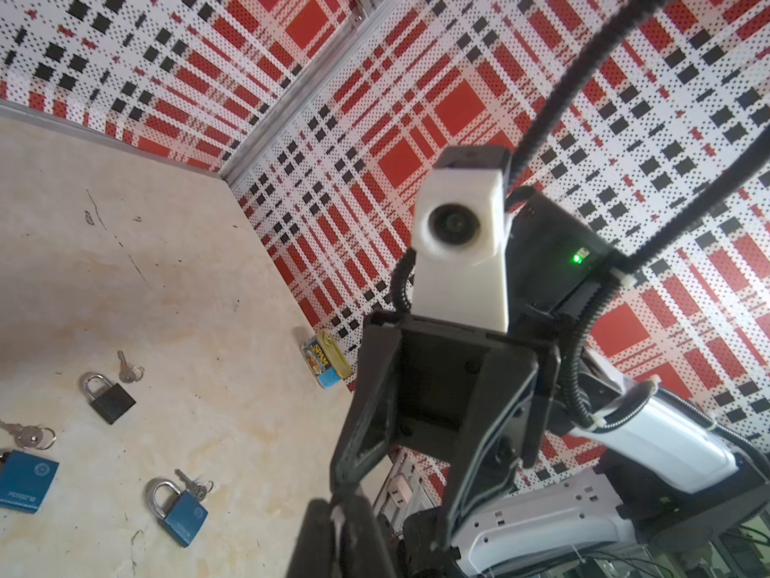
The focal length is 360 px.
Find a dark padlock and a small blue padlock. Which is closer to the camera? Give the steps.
Dark padlock: pixel (112, 402), depth ≈ 36.6 cm
Small blue padlock: pixel (17, 490), depth ≈ 27.3 cm
Comparison: 27.3 < 36.6
Answer: small blue padlock
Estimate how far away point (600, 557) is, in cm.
40.8
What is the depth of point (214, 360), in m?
0.517
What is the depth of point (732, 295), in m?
0.567
